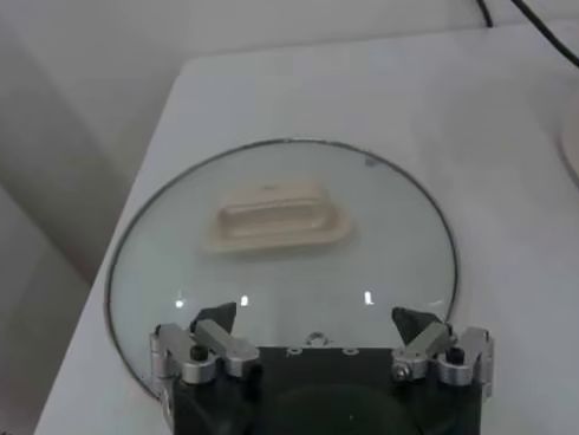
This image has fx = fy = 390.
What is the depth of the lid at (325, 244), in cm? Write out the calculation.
Real span ≈ 28.3 cm
Edge pixels: (107, 278), (447, 225)
Span in pixels = √((447 - 107)² + (278 - 225)²) = 344 px
Distance = focal length × real span / span in pixels = 390 × 28.3 / 344 = 32.1 cm
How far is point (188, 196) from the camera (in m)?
0.371
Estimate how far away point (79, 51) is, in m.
0.562
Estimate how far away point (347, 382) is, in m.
0.142
